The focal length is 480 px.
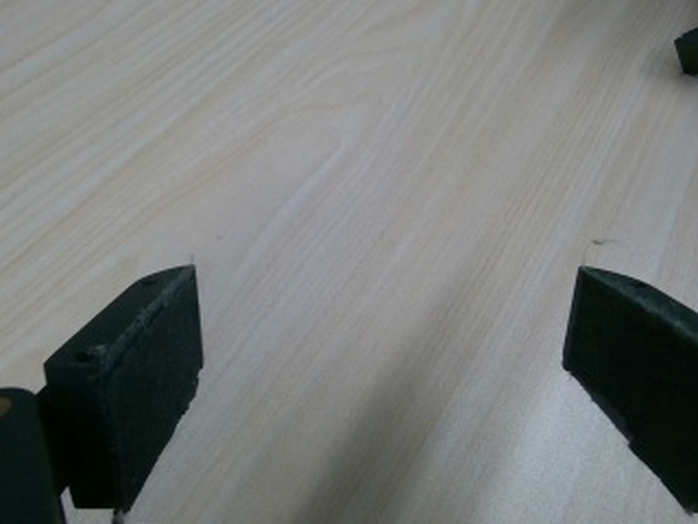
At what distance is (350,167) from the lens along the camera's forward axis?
18.2 cm

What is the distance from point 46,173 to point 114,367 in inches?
5.54

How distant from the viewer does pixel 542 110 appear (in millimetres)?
204

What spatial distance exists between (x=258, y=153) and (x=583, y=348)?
0.443ft

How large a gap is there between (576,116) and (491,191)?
6.0 centimetres

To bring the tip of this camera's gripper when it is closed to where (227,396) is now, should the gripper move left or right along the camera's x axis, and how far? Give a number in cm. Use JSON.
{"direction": "left", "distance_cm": 4.4}

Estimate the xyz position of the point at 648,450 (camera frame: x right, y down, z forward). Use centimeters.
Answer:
(4.8, 3.0, 7.6)

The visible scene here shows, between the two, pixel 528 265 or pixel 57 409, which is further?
pixel 528 265

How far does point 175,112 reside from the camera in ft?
0.622

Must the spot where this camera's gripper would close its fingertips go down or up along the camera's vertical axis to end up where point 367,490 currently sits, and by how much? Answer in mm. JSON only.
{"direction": "down", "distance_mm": 55}

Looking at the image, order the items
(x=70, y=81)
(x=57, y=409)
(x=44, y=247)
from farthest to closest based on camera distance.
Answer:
(x=70, y=81)
(x=44, y=247)
(x=57, y=409)

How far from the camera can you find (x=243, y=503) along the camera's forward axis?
127 millimetres

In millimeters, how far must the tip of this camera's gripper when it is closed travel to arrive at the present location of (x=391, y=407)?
45

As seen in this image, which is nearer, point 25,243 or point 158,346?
point 158,346

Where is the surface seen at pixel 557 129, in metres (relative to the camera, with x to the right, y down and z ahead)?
(0.087, -0.055, 0.199)

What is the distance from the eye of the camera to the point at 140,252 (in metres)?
0.159

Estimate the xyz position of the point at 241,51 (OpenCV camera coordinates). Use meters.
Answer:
(-0.048, -0.094, 0.209)

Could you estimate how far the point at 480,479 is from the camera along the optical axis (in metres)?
0.133

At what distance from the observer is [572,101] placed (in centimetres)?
20.7

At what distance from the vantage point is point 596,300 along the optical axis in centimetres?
8.7

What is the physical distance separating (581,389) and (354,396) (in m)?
0.071

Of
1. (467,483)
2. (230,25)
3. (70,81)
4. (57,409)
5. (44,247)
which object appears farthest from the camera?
(230,25)

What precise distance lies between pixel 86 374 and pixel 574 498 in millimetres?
131

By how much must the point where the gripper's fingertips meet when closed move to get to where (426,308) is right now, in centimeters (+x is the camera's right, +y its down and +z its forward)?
(1.7, 0.8, 4.3)

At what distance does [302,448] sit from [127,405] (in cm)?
7.6

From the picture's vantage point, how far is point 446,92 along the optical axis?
20.5 centimetres

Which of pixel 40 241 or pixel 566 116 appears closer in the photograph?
pixel 40 241
